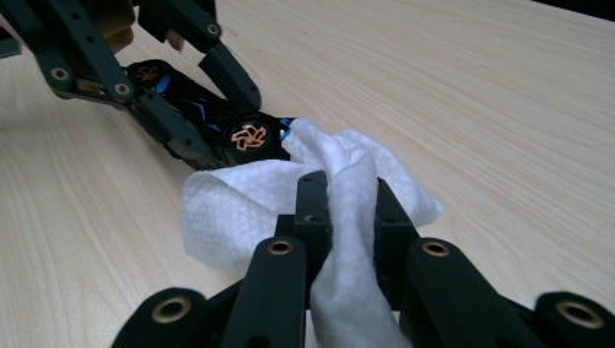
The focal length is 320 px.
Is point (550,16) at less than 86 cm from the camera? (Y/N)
Y
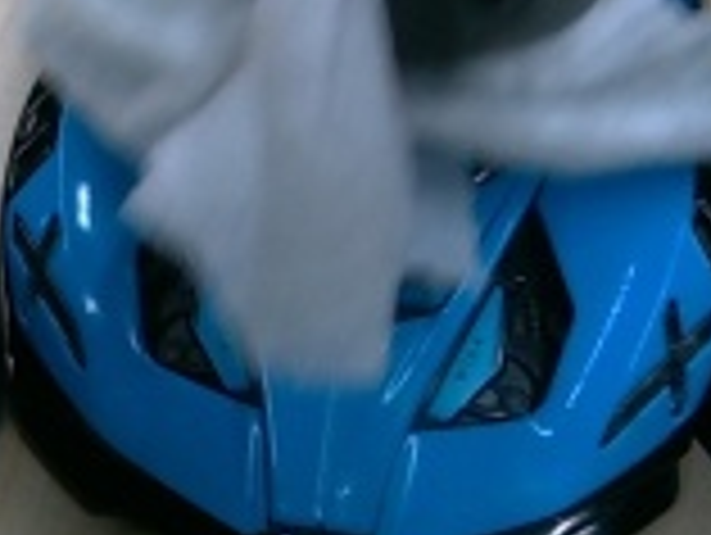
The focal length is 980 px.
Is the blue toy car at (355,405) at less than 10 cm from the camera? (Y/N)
Y
